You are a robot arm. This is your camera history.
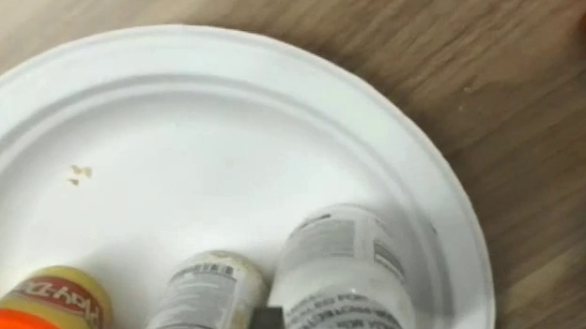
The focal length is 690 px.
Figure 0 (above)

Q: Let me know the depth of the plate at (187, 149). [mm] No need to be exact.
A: The distance from the camera to the plate at (187, 149) is 253 millimeters.
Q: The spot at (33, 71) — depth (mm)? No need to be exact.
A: The distance from the camera to the spot at (33, 71) is 232 millimeters.
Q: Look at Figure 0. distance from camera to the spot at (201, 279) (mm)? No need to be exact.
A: The spot at (201, 279) appears at a camera distance of 237 millimeters.
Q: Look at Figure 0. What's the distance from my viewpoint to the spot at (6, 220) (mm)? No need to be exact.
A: From where the picture was taken, the spot at (6, 220) is about 259 millimeters away.
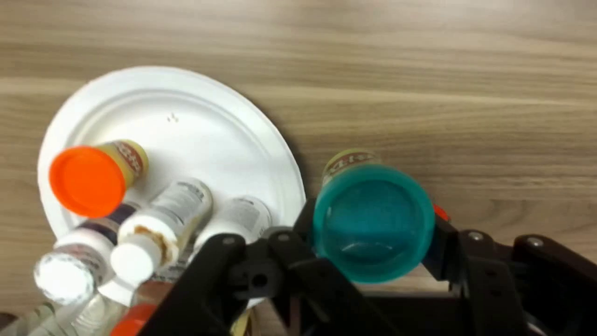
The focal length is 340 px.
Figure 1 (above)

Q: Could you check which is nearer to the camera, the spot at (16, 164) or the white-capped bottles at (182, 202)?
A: Of the spot at (16, 164) and the white-capped bottles at (182, 202), nearest the camera position is the white-capped bottles at (182, 202).
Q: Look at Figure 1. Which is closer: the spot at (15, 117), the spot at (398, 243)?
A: The nearer to the camera, of the spot at (15, 117) and the spot at (398, 243), is the spot at (398, 243).
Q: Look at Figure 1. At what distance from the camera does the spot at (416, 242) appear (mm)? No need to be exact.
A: From the lens, the spot at (416, 242) is about 151 millimeters away.
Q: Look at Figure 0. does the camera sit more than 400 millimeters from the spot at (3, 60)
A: no
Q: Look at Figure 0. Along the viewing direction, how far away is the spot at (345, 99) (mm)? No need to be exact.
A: From where the picture was taken, the spot at (345, 99) is about 229 millimeters away.
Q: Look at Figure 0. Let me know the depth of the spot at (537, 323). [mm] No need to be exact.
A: Seen from the camera, the spot at (537, 323) lies at a depth of 265 millimeters.
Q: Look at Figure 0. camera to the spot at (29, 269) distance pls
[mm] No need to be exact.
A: The distance between the camera and the spot at (29, 269) comes out to 268 millimeters.
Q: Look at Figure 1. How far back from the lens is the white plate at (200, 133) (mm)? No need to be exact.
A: Seen from the camera, the white plate at (200, 133) lies at a depth of 277 millimeters.
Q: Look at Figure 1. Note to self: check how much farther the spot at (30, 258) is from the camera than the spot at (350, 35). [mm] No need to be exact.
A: Subtracting the depth of the spot at (350, 35) from that of the spot at (30, 258) gives 81 millimeters.
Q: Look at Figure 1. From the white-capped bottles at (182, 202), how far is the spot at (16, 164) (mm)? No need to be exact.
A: In the real scene, the white-capped bottles at (182, 202) and the spot at (16, 164) are separated by 172 millimeters, point to point.
